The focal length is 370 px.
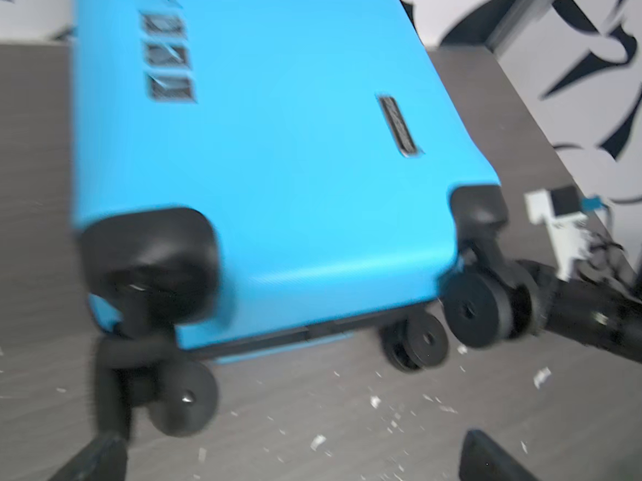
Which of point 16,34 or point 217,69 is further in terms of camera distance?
point 16,34

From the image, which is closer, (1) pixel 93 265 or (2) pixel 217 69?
(1) pixel 93 265

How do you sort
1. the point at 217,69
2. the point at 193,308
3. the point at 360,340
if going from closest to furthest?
the point at 193,308 → the point at 217,69 → the point at 360,340

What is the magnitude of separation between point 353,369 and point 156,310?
27.4 centimetres

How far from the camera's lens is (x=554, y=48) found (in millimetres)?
753

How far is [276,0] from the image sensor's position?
1.049 ft

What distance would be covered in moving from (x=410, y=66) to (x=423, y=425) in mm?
341

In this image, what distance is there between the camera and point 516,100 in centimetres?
75.0

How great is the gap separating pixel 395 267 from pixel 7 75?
520 millimetres

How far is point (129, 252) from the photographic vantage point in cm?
17.4

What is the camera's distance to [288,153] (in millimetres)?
247

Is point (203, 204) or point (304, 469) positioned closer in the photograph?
point (203, 204)

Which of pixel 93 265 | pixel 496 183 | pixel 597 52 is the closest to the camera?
pixel 93 265

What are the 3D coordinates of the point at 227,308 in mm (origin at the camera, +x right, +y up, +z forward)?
(-56, -37, 212)

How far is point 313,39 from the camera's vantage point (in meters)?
0.31

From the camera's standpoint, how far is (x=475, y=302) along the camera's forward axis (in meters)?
0.29

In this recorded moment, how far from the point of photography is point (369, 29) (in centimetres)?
34.3

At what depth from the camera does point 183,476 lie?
31.5 cm

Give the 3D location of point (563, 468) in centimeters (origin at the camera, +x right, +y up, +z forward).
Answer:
(27.2, -24.4, 44.3)

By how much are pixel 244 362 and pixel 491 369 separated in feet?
0.99

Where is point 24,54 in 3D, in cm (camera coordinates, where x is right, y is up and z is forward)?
(-38.7, 22.7, 44.6)

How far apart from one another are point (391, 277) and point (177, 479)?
0.835 ft

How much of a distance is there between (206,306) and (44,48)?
1.603 feet
